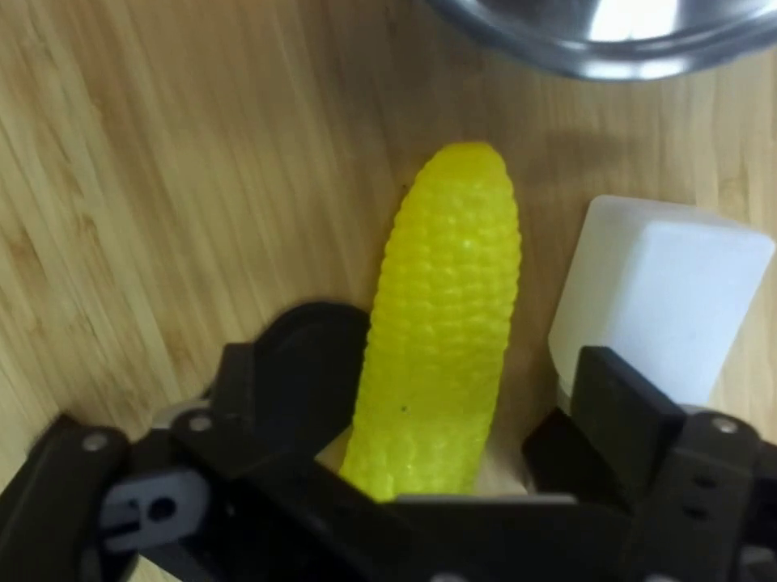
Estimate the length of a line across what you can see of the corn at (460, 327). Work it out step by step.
True span ≈ 4.2 cm
Opposite edges: (371, 309), (509, 337)
Apparent span = √((509 - 371)² + (337 - 309)²) = 141 px
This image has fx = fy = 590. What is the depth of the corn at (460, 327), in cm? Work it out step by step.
Depth = focal length · true span / apparent span = 590 · 4.2 / 141 = 17.6 cm
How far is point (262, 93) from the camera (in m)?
0.18
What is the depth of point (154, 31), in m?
0.18
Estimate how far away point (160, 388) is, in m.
0.23
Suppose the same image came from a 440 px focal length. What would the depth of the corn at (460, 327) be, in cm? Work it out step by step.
Depth = focal length · true span / apparent span = 440 · 4.2 / 141 = 13.1 cm
